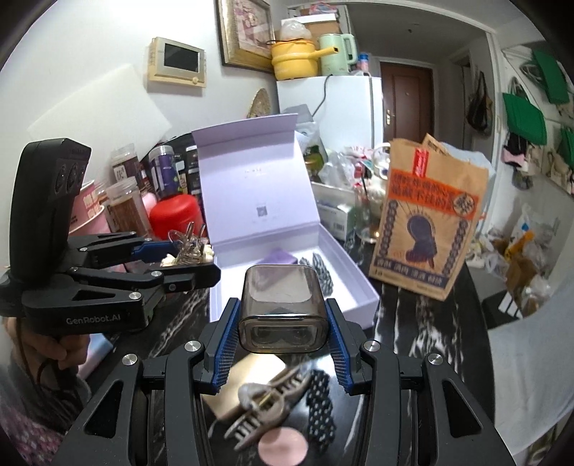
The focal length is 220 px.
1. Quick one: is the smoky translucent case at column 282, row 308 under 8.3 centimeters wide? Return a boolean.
True
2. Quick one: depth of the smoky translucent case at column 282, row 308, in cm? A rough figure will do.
10 centimeters.
